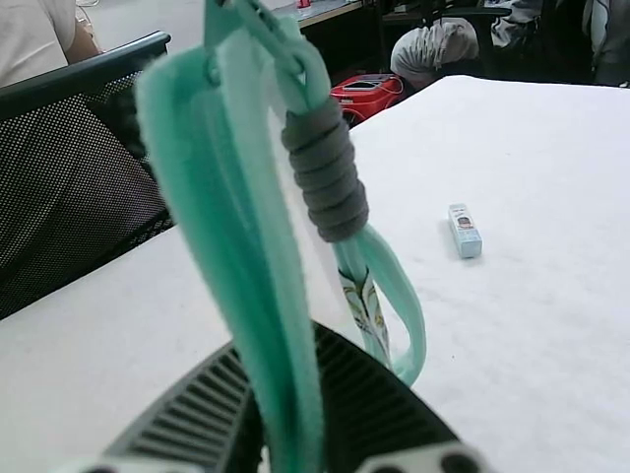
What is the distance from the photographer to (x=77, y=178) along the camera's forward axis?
0.564 metres

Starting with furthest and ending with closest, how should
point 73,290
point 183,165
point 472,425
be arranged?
1. point 73,290
2. point 472,425
3. point 183,165

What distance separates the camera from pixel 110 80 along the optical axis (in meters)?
0.541

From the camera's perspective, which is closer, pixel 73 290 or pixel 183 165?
pixel 183 165

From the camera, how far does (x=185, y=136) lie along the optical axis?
0.262 ft

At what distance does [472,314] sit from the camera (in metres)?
0.273

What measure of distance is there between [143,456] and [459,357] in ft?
0.677

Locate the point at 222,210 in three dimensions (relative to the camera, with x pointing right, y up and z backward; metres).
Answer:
(-0.018, 0.005, -0.085)

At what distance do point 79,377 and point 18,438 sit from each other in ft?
0.170

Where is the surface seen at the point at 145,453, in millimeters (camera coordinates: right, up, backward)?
(-32, -40, -83)

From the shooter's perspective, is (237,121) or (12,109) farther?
(12,109)

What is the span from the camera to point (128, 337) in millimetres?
351

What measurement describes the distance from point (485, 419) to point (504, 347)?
0.149 feet

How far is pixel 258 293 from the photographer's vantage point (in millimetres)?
91

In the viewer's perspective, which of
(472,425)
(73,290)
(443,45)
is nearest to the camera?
(472,425)

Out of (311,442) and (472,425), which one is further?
(472,425)

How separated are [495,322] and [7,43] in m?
0.692

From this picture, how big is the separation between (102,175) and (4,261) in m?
0.158

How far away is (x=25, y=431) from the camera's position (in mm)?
305

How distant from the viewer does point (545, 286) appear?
276 millimetres

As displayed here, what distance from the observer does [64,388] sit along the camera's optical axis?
327mm

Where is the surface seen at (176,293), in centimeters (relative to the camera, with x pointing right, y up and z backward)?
(-11.8, -4.6, -37.7)

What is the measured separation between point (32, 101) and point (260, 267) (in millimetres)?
517
